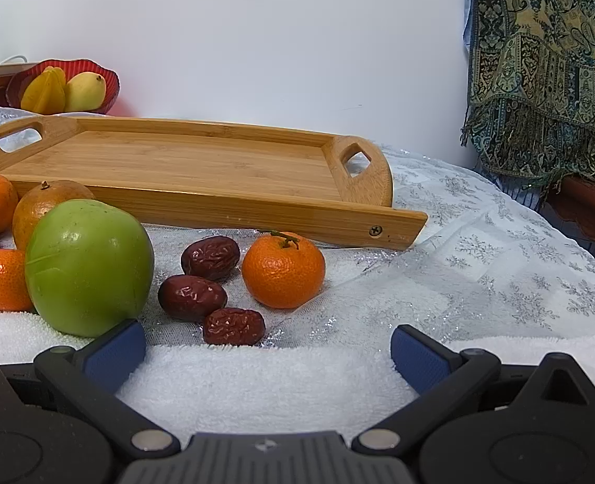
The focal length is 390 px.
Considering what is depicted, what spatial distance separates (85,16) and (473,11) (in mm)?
823

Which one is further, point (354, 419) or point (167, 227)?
point (167, 227)

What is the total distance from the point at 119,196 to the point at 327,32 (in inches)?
25.26

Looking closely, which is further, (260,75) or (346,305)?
(260,75)

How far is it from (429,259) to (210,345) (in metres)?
0.15

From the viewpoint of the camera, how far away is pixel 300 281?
0.18 meters

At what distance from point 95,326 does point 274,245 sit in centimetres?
8.9

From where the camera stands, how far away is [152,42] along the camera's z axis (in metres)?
0.69

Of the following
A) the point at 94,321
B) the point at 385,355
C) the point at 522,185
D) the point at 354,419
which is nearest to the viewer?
the point at 354,419

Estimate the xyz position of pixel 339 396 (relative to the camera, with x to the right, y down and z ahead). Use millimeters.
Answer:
(15, 52, 124)

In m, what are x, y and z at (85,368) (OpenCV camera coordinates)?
(-0.054, 0.033, 0.085)

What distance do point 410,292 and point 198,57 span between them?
2.277 feet

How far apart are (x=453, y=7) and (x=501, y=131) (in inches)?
12.03

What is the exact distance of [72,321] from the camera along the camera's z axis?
0.13 metres

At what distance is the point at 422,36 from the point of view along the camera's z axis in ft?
2.30

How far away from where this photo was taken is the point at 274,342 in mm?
164

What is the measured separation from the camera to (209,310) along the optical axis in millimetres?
163

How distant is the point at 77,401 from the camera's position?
0.06 meters

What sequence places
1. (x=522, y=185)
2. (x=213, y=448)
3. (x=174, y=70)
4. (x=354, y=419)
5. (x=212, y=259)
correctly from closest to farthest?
(x=213, y=448) → (x=354, y=419) → (x=212, y=259) → (x=522, y=185) → (x=174, y=70)

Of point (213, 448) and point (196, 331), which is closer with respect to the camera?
point (213, 448)

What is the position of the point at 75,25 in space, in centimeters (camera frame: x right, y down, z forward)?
(-47.8, -47.7, 65.4)

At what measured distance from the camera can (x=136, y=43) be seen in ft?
2.25

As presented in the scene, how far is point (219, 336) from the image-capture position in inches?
5.95
